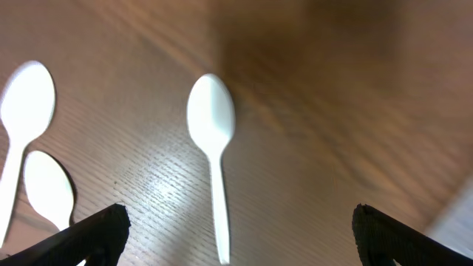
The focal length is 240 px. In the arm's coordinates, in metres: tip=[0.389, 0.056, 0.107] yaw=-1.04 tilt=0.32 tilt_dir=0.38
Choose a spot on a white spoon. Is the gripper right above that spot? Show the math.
White spoon: pixel (49, 193)
Where the gripper would land: (230, 153)
Offset right in the image ≈ -0.159 m
Offset up in the image ≈ -0.036 m
Image right, in the arm's axes = (cos(yaw), sin(yaw)) = (cos(-1.04), sin(-1.04)) = (0.506, -0.862)
Image up, in the arm's axes = (-sin(yaw), cos(yaw)) = (0.862, 0.506)
Move = offset right · image right + offset up · image up = -0.159 · (0.506, -0.862) + (-0.036) · (0.862, 0.506) = (-0.111, 0.119) m
Target = tip + move = (0.389, 0.056) + (-0.111, 0.119) = (0.278, 0.175) m
Distance to move = √((-0.111)² + 0.119²) = 0.163 m
Lined up (within 0.02 m)? 0.163 ≥ 0.02, so no
